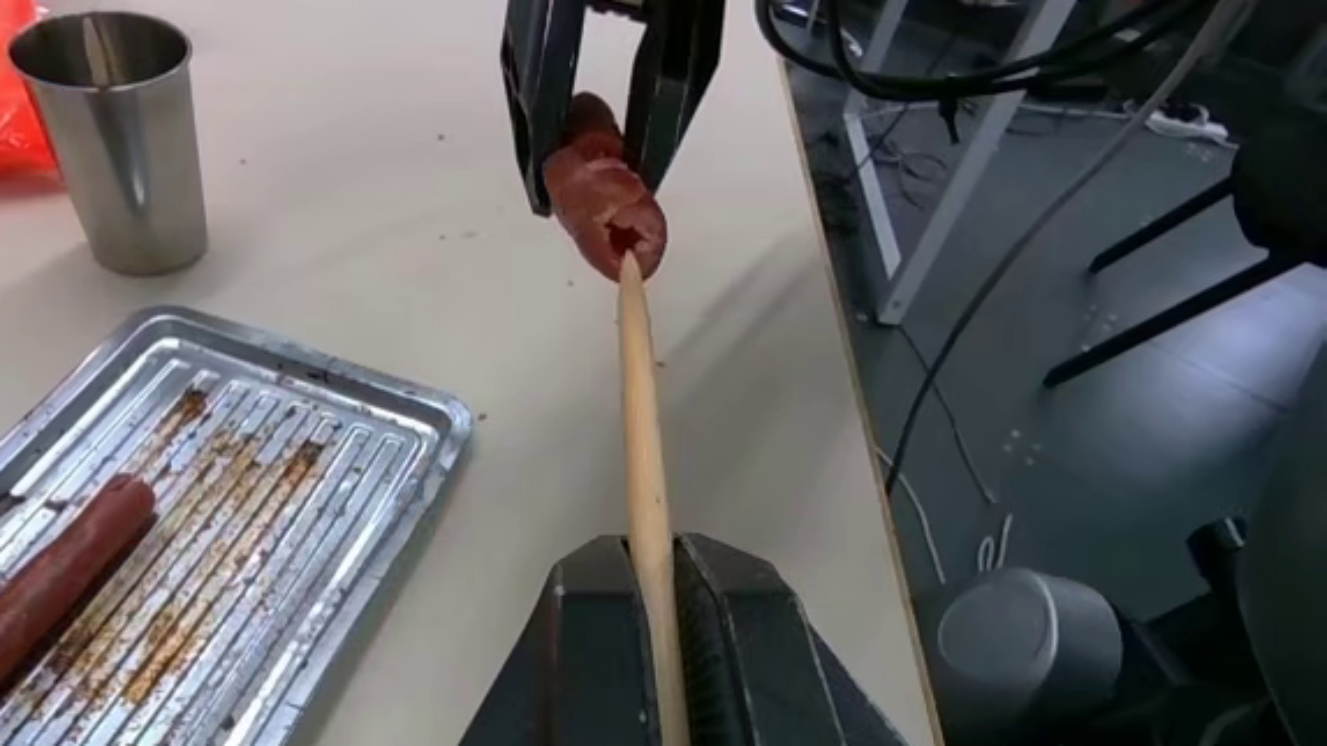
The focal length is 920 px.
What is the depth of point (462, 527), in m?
0.310
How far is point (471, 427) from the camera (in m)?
0.333
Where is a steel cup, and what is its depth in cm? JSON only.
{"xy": [114, 133], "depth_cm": 32.9}
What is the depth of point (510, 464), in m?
0.332
